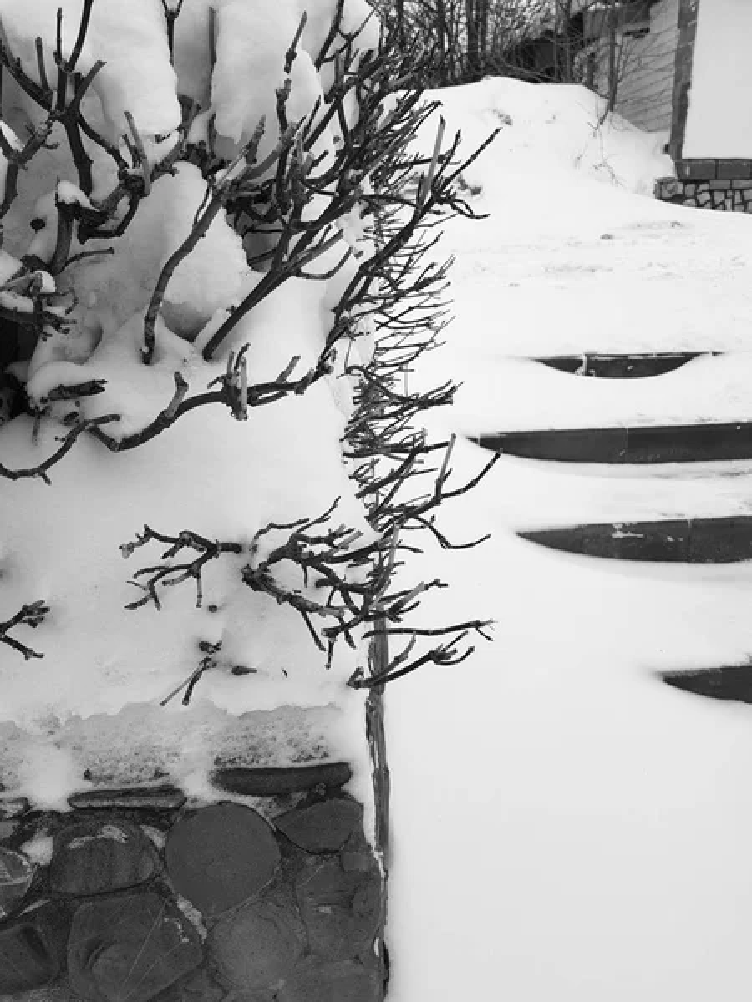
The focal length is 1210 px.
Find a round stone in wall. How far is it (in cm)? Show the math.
Location: (221, 855)
Endpoints: (172, 880), (271, 830)
Span in the image = √((271 - 172)² + (880 - 830)²) = 111 px
Real span ≈ 20.0 cm
Depth = focal length × real span / span in the image = 1210 × 20.0 / 111 = 218.0 cm
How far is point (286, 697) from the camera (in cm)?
215.6
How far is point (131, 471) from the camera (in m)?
2.143
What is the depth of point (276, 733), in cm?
217.8
